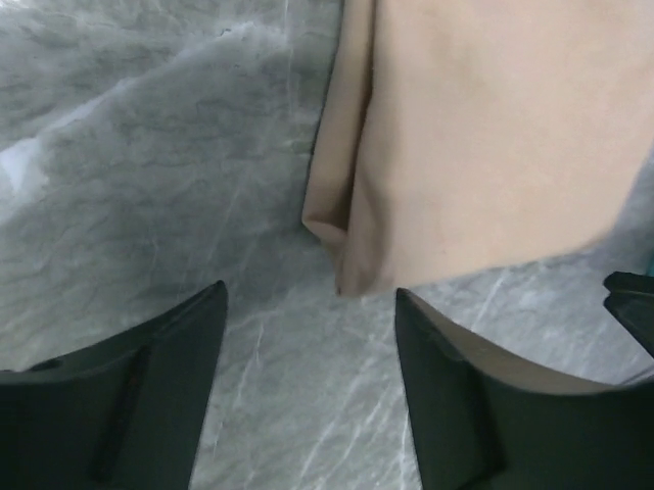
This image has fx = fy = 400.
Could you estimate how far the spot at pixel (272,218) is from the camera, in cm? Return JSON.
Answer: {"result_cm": 15.9}
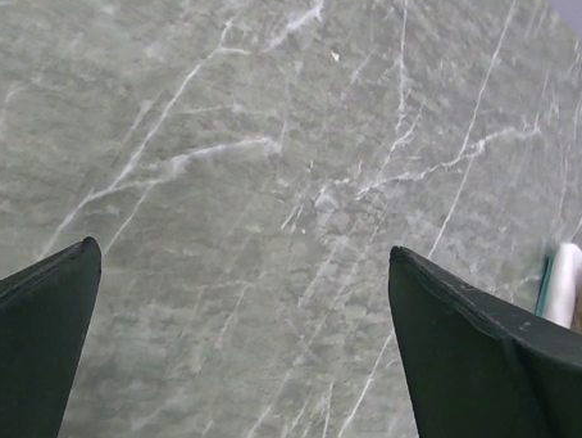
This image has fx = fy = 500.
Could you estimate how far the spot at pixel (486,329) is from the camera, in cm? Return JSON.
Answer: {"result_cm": 8.8}
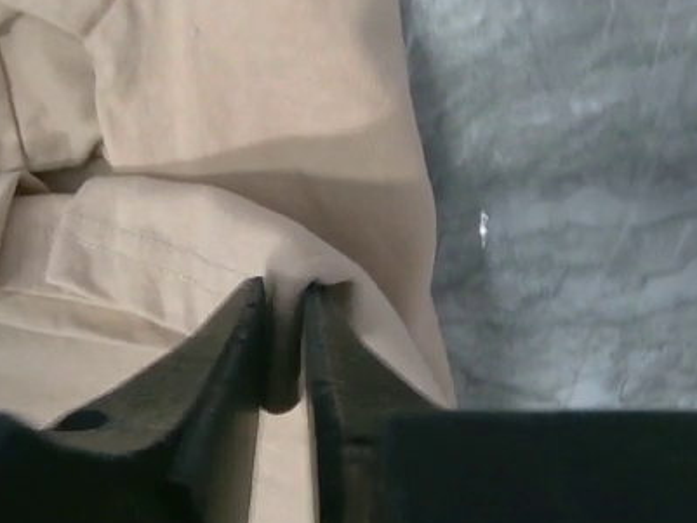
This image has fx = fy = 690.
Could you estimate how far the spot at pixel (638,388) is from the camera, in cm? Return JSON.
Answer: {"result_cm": 19.5}
